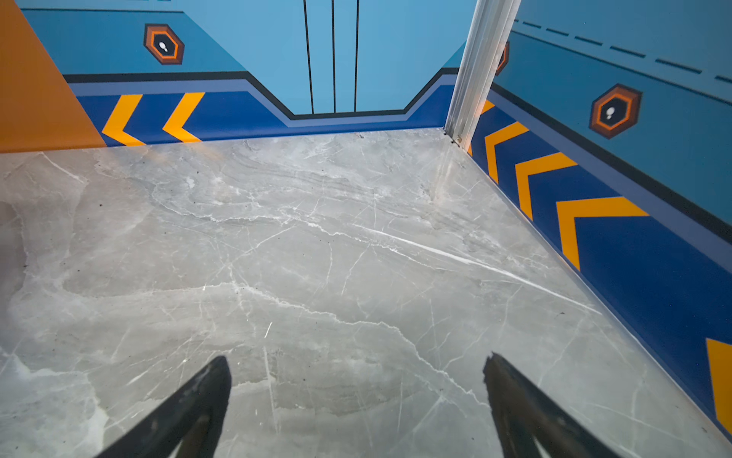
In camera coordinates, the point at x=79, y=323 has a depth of 19 cm.
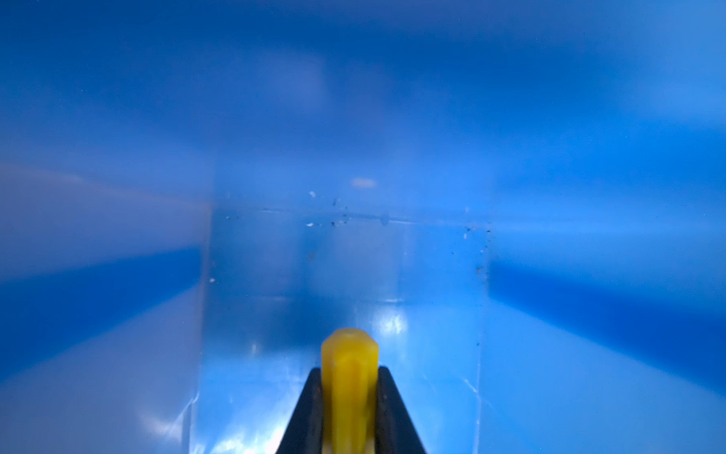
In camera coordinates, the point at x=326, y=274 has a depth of 12 cm.
